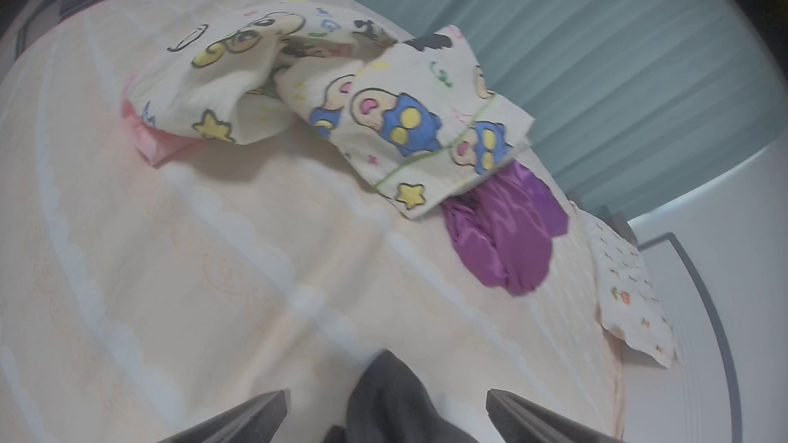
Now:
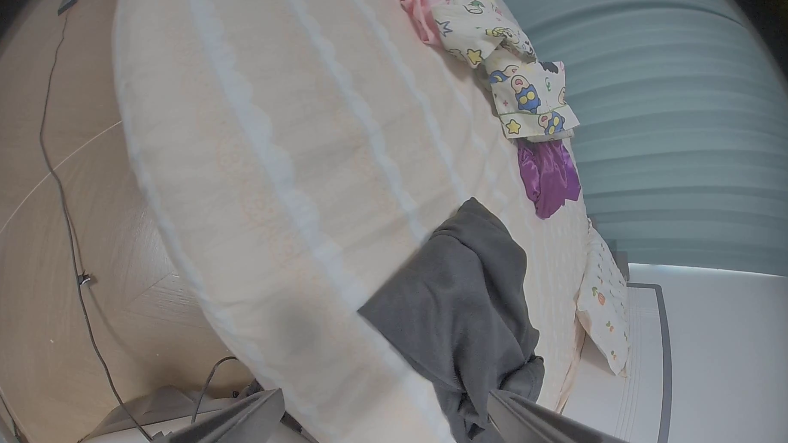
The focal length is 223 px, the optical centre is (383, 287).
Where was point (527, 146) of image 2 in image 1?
[459, 202]
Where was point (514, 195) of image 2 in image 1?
[458, 325]
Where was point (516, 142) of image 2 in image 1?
[435, 211]
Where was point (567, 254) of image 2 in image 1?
[571, 283]
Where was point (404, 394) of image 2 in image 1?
out of view
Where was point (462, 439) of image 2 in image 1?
out of view
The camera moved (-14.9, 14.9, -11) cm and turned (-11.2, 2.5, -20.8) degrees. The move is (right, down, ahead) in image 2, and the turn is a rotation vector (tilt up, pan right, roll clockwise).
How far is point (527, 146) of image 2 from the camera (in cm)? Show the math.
In image 1: (459, 202)
Lens distortion: too large to triangulate
Depth ≈ 29.4 cm
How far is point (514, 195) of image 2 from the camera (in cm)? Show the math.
In image 1: (458, 325)
Lens distortion: too large to triangulate
Depth ≈ 28.1 cm
